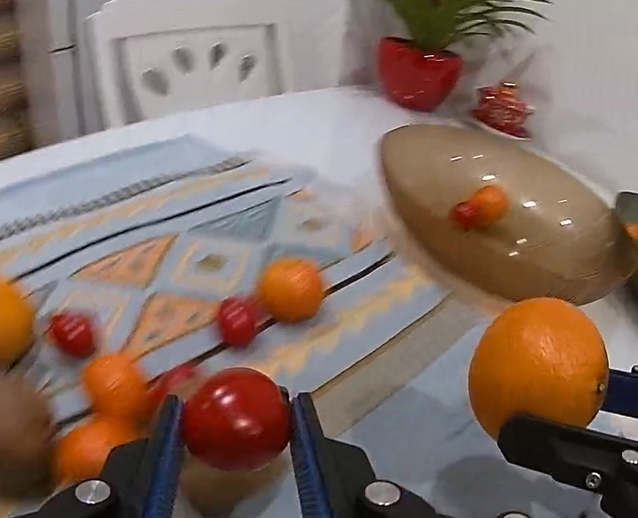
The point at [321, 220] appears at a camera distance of 0.389m.
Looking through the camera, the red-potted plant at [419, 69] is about 0.704m away.
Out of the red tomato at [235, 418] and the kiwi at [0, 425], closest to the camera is the red tomato.
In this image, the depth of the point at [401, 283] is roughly 0.342m.
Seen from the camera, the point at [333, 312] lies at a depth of 0.307m.
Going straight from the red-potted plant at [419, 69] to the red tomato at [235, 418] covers 0.724m.
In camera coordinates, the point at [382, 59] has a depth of 0.742m.
